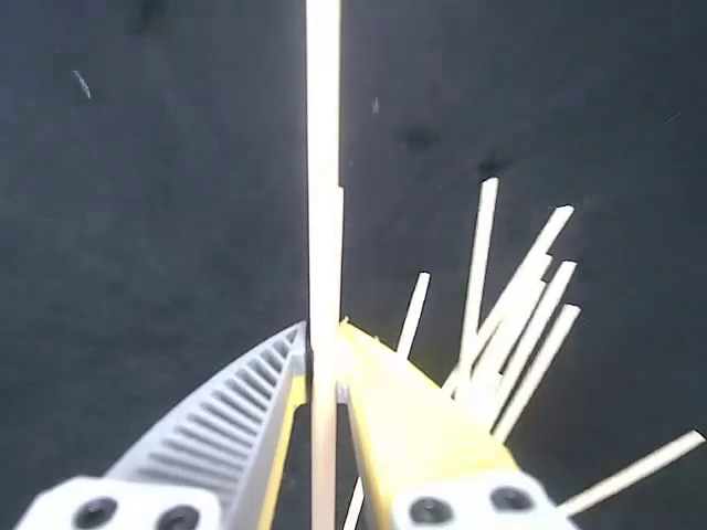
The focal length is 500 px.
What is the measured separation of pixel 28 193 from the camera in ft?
0.82

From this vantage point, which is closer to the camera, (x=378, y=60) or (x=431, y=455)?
(x=431, y=455)

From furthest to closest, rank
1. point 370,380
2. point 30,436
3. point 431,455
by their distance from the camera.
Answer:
point 30,436
point 370,380
point 431,455

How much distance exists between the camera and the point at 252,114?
0.867 feet

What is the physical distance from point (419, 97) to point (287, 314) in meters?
0.14

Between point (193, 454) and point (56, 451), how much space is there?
21.6 centimetres

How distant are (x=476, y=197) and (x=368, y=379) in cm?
19.4

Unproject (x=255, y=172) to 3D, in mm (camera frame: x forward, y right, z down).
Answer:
(266, -45, -45)

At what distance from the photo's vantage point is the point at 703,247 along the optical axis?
0.30 meters

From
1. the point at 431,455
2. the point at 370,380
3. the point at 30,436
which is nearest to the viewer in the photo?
the point at 431,455

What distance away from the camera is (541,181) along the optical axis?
288 mm

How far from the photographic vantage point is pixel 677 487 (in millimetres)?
303

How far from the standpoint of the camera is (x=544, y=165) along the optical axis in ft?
0.94

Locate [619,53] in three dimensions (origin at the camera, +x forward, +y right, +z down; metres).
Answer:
(0.291, 0.160, -0.118)

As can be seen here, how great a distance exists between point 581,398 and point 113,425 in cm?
25.9

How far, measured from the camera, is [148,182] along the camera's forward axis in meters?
0.26

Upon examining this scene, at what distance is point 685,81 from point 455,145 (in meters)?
0.15

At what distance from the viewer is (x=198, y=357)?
26.4cm

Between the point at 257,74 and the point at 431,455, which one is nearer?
the point at 431,455

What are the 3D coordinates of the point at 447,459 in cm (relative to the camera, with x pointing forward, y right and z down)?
(8.6, 1.8, 3.4)

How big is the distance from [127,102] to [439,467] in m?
0.24

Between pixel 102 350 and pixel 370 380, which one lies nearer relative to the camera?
pixel 370 380

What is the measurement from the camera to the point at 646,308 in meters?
0.30
